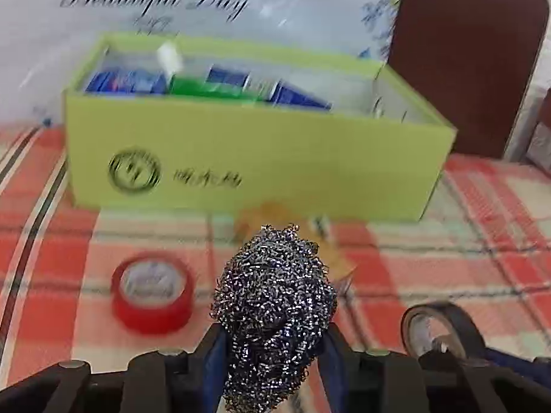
[request] Turning the picture 90 degrees clockwise into portrait, which half would hold the green box @ (144, 150), the top or bottom?
[reply] top
[request] Suppose a toy car drives from the red tape roll straight to the photo's right side. Does it have to cross the middle of the photo?
[reply] yes
